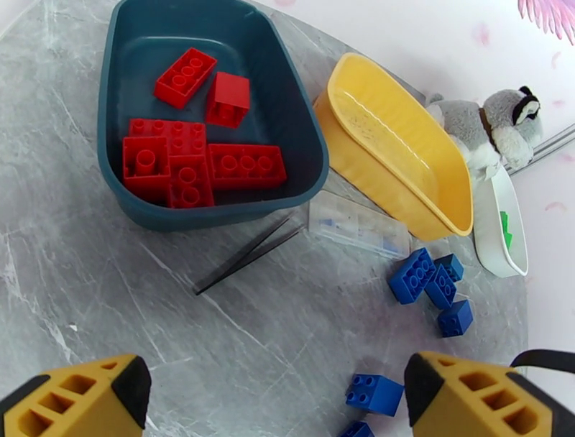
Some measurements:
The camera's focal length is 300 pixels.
Along the camera's viewing axis, the dark teal tub @ (288, 108) is 9.8 inches out.
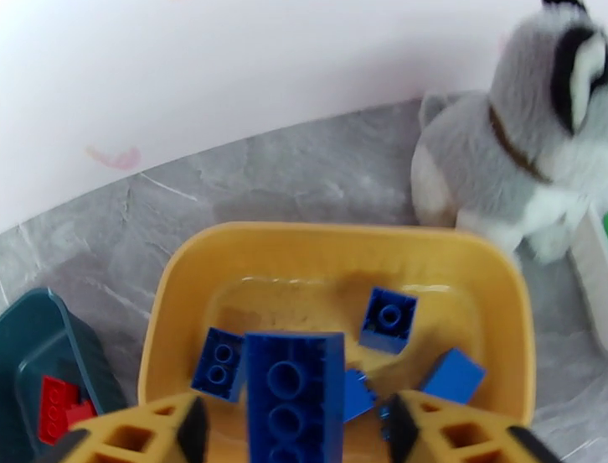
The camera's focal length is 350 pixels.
Along the camera's viewing axis, pixel (150, 422) is 2.7 inches out.
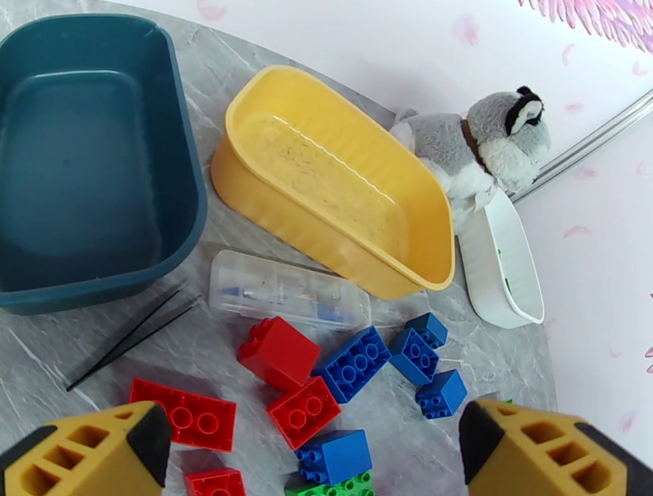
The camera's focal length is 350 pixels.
Along the camera's viewing axis, pixel (545, 290) is 25.8 inches out.
